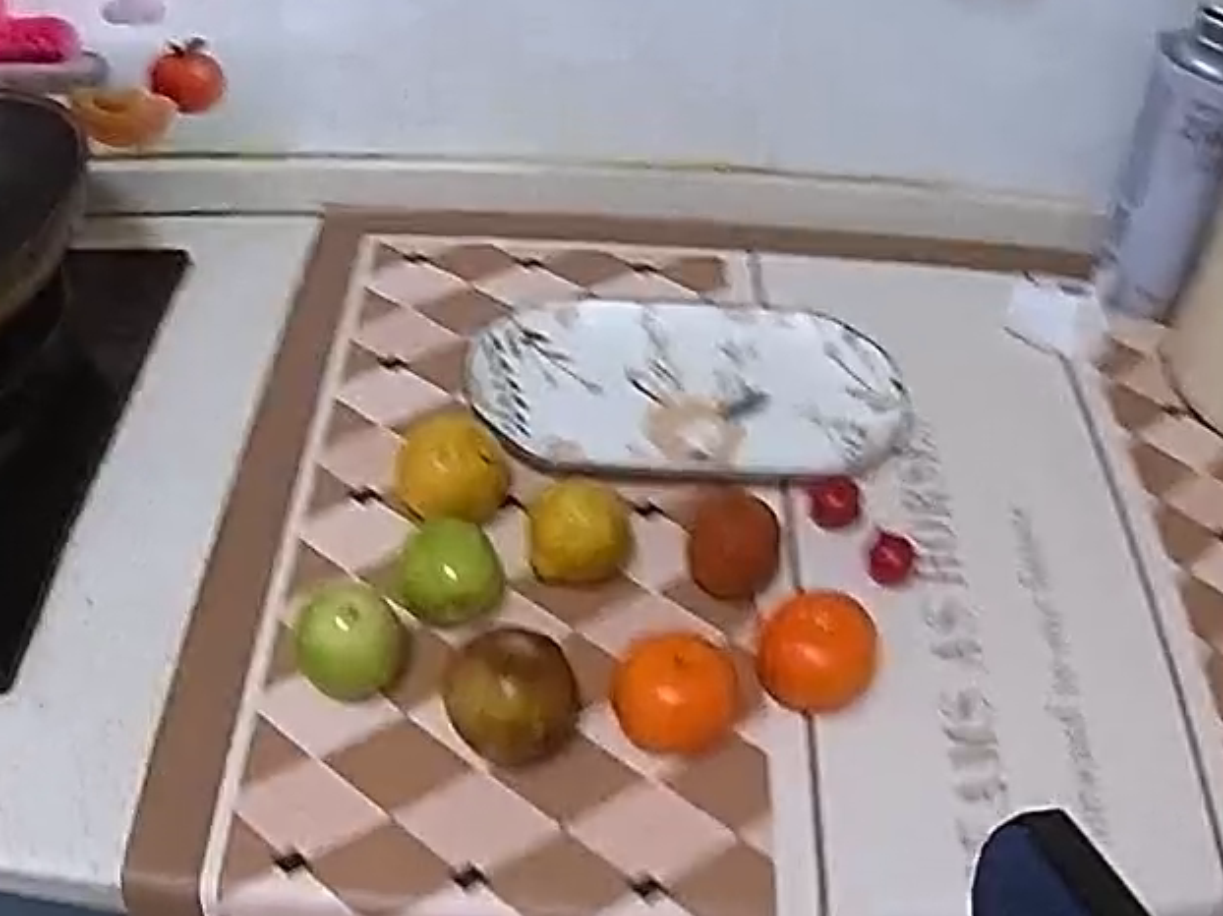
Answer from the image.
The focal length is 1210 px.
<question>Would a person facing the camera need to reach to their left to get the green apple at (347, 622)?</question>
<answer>no</answer>
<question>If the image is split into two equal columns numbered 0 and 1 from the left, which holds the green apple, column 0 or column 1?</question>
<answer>column 0</answer>
